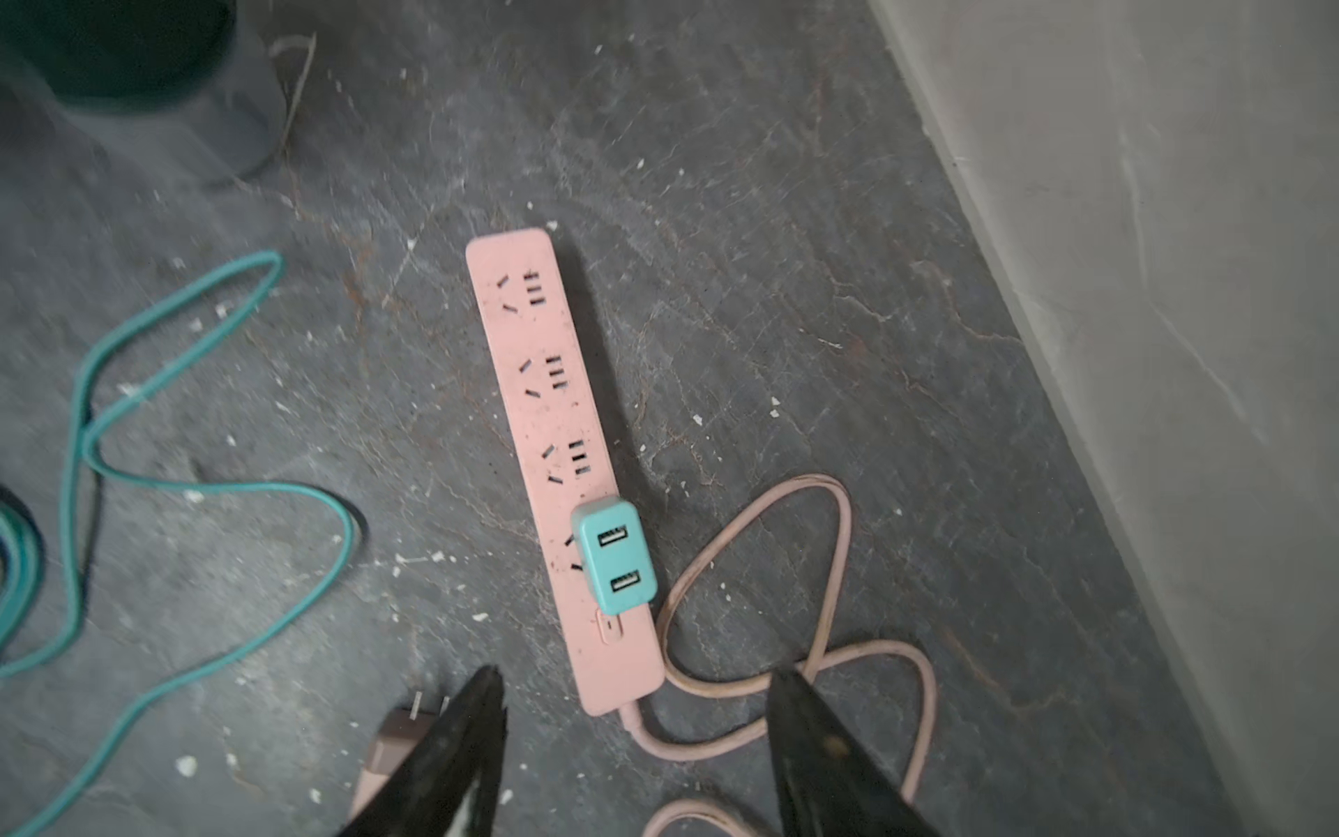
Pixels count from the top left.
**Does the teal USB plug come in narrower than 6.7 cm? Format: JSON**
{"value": true}

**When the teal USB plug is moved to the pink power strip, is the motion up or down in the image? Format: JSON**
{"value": "up"}

